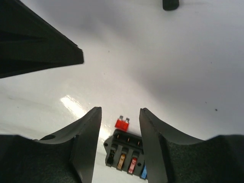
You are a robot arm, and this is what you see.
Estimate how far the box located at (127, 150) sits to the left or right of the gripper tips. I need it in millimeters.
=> 11 millimeters right.
